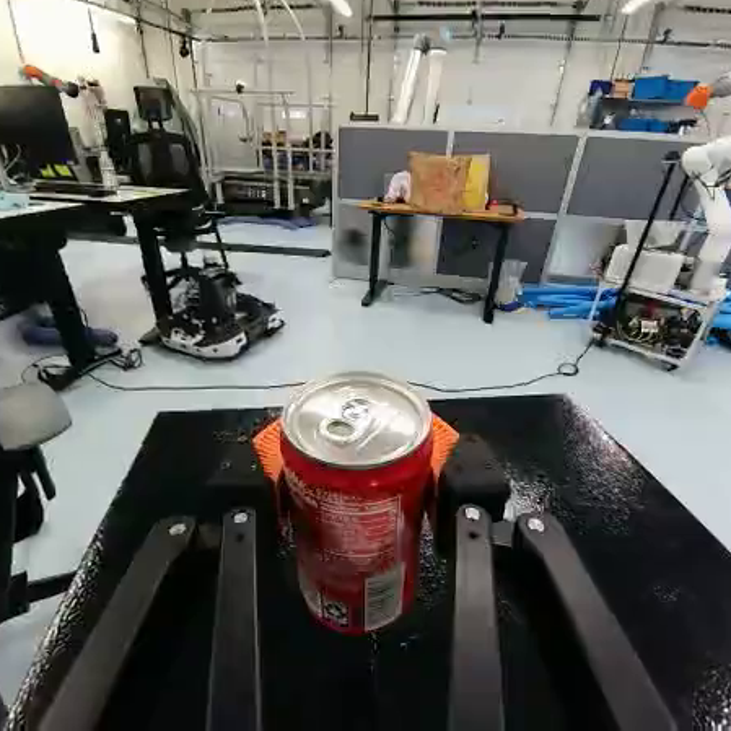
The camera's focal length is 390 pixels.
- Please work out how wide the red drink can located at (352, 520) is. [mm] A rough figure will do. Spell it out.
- forty-seven millimetres
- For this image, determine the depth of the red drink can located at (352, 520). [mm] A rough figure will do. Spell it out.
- one hundred thirty-six millimetres
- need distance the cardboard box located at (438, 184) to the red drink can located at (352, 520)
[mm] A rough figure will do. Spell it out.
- two thousand four hundred twenty-five millimetres
